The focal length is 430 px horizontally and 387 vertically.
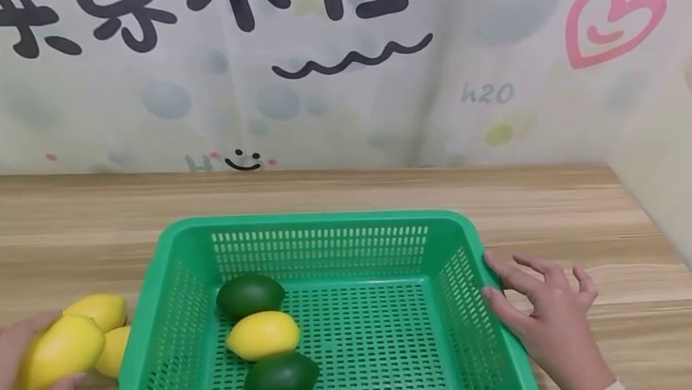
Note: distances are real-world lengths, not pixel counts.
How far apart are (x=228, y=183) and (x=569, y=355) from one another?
1.788 ft

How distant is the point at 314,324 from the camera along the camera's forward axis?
0.50 metres

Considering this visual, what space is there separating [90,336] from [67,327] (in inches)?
0.89

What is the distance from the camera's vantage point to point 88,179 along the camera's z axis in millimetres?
696

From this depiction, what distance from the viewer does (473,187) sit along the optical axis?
2.375ft

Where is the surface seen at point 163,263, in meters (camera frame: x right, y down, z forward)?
(-0.184, 0.076, 0.438)

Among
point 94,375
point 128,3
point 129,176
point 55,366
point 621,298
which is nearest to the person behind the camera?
point 55,366

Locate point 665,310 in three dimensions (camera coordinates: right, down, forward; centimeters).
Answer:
(41.7, 16.6, 54.1)

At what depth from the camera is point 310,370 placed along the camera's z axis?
1.375 feet

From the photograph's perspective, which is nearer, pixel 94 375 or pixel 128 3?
pixel 94 375

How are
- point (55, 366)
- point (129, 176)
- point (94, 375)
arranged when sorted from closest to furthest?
point (55, 366) < point (94, 375) < point (129, 176)

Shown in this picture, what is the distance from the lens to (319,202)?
68.0 centimetres

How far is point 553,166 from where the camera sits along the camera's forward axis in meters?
0.77

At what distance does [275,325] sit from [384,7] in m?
0.41

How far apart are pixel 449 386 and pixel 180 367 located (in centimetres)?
27.8

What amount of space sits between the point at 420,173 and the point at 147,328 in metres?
0.51

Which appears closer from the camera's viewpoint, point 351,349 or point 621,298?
point 351,349

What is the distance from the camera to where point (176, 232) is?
0.46m

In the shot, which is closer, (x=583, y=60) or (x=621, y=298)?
(x=621, y=298)

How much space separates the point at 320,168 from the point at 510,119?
0.31 m

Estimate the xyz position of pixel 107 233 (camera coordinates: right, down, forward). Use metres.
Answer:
(-0.329, 0.059, 0.607)

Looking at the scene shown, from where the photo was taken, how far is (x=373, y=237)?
550mm

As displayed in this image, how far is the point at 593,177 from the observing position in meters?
0.75
